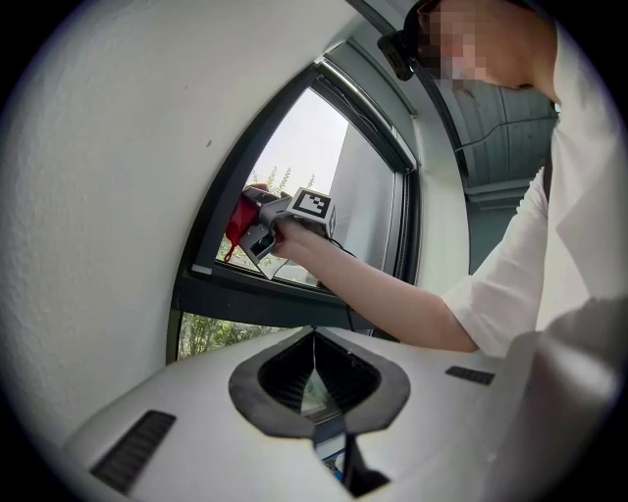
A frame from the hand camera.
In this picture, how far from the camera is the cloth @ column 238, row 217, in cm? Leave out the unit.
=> 25.8
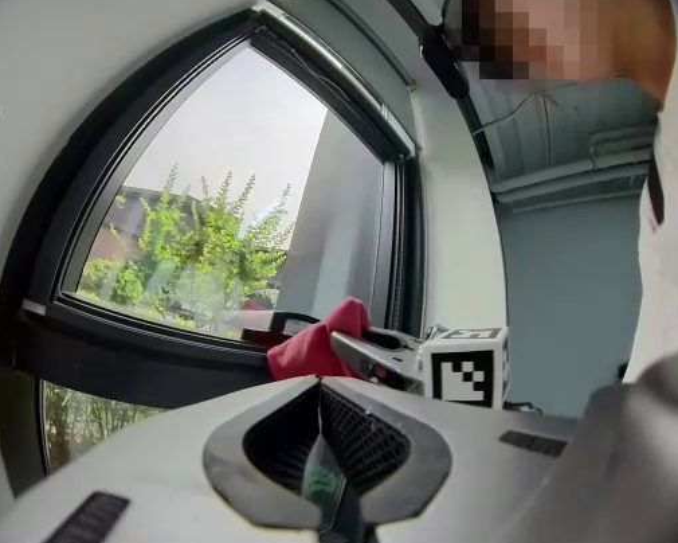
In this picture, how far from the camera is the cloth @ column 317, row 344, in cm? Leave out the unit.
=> 25.5
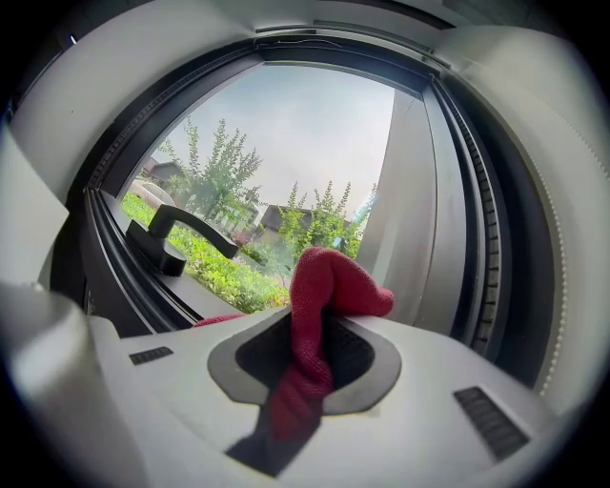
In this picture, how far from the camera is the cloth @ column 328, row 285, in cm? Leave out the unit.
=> 9.4
